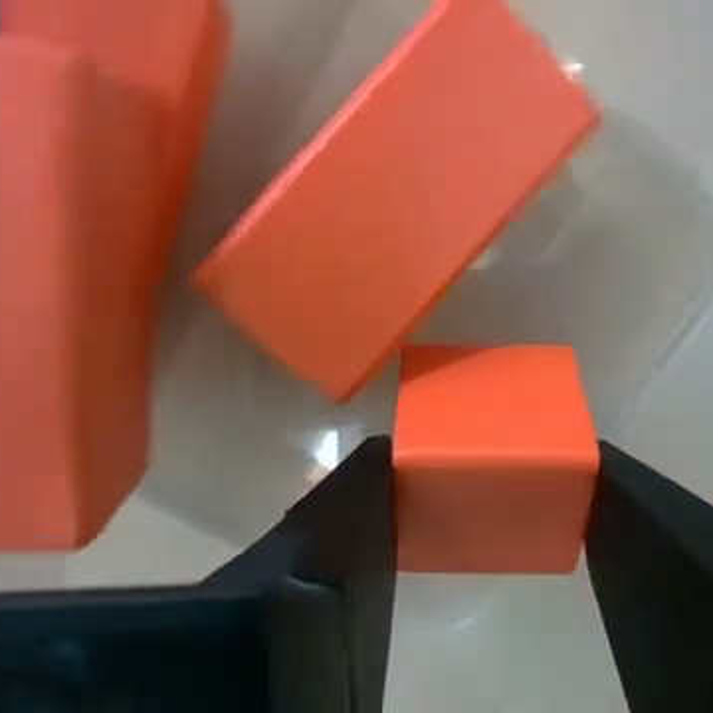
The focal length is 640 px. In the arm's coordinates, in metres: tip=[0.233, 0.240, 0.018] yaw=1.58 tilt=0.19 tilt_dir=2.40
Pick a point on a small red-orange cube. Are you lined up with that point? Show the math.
Small red-orange cube: at (492, 446)
Where the gripper would land: (509, 474)
Error right in the image ≈ -0.007 m
Error up in the image ≈ 0.011 m
Image right, in the arm's axes = (cos(yaw), sin(yaw)) = (cos(1.58), sin(1.58)) = (-0.009, 1.000)
Image up, in the arm's axes = (-sin(yaw), cos(yaw)) = (-1.000, -0.009)
Move = error right × image right + error up × image up = -0.007 × (-0.009, 1.000) + 0.011 × (-1.000, -0.009) = (-0.011, -0.007) m
New position = tip + move = (0.233, 0.240) + (-0.011, -0.007) = (0.222, 0.233) m
Length of the move = √((-0.011)² + (-0.007)²) = 0.013 m
Lined up (within 0.02 m)? 0.013 < 0.02, so yes
